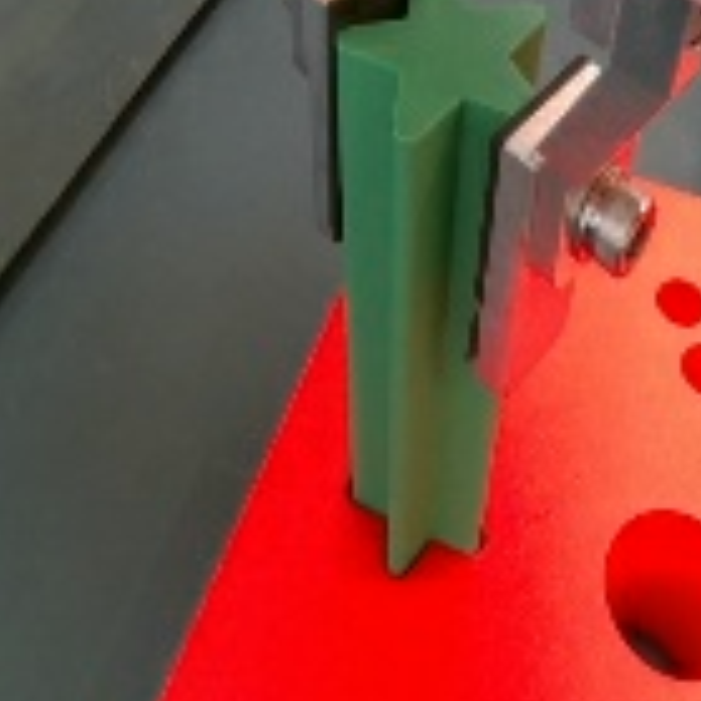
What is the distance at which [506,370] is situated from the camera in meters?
0.129

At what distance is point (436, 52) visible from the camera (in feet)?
0.429

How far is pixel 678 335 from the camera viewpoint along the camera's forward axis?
0.744 ft

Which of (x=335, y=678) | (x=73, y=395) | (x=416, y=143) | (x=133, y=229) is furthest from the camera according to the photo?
(x=133, y=229)

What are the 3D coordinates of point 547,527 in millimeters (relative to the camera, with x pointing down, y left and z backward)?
(33, -50, -195)

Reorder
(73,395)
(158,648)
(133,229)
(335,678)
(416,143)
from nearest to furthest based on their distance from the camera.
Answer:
(416,143), (335,678), (158,648), (73,395), (133,229)

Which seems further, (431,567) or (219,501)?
(219,501)

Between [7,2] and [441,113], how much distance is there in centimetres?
27.2

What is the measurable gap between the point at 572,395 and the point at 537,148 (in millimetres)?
116

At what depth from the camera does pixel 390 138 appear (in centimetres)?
13.3

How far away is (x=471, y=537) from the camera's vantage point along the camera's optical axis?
7.24 inches

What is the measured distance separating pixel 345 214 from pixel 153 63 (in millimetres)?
263

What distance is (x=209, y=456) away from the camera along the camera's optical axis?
274 millimetres

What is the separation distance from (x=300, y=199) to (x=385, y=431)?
176 mm

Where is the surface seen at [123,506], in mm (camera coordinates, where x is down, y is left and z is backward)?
(39, 76, -265)

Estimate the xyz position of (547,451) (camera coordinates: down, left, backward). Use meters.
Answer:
(0.020, -0.052, -0.208)

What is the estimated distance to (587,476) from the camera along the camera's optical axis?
0.203 m

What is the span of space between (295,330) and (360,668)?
140mm

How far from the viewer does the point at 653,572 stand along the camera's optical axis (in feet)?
0.684

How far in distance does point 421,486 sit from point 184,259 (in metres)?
0.178

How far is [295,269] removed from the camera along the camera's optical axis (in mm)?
316

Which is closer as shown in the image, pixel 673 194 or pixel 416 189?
pixel 416 189
